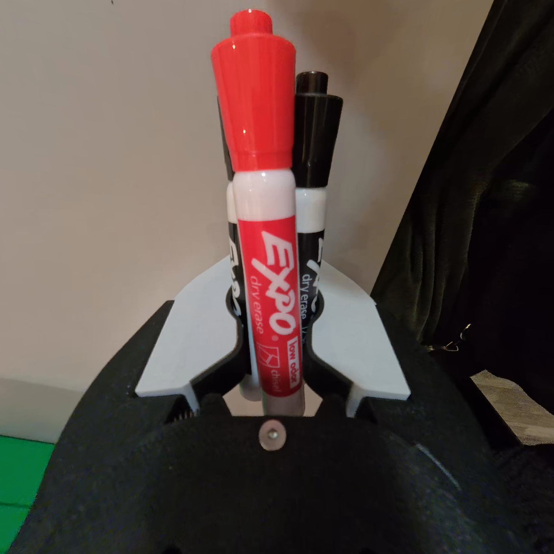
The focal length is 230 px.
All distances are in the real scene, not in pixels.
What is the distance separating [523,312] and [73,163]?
0.32 metres

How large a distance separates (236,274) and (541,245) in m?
0.20

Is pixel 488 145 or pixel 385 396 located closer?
pixel 385 396

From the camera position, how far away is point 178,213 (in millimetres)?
146

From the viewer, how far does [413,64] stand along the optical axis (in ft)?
0.38

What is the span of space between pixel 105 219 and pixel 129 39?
0.09 m

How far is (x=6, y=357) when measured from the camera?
194 millimetres

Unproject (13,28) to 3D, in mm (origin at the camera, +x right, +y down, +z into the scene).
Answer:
(-123, -116, 109)

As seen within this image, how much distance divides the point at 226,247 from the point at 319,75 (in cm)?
10.9

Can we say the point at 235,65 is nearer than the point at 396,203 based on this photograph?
Yes

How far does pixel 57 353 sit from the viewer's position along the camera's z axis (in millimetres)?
192

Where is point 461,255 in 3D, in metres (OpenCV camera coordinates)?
(0.166, -0.020, 0.208)

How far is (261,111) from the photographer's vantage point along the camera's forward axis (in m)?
0.05

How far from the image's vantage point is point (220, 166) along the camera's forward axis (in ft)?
0.44

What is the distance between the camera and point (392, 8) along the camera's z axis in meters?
0.11

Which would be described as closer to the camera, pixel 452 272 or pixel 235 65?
pixel 235 65

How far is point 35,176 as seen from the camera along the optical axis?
13.6 centimetres

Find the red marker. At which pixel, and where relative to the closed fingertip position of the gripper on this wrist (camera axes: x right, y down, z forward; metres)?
(263,209), offset (-0.002, -0.008, -0.086)
